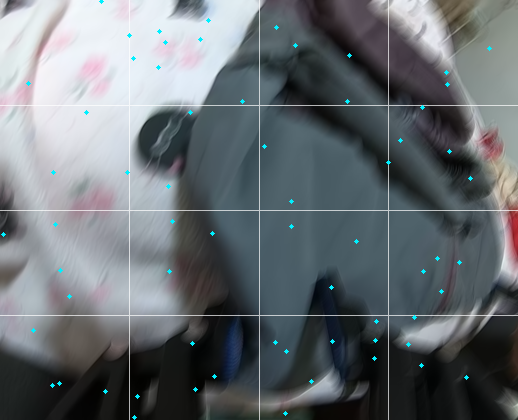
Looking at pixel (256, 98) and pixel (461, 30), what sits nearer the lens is pixel (256, 98).
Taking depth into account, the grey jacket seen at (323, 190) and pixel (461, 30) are 239.0 cm apart.
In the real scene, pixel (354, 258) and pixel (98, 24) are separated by 15.7 cm, point to point.
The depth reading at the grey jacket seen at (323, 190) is 9.8 cm.
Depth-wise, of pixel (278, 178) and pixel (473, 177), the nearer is pixel (278, 178).
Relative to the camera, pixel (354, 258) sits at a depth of 10.3 cm.
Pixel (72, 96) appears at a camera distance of 7.4 cm.
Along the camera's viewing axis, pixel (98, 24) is 8.0 cm out.
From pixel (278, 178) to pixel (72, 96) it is 8.5 cm.
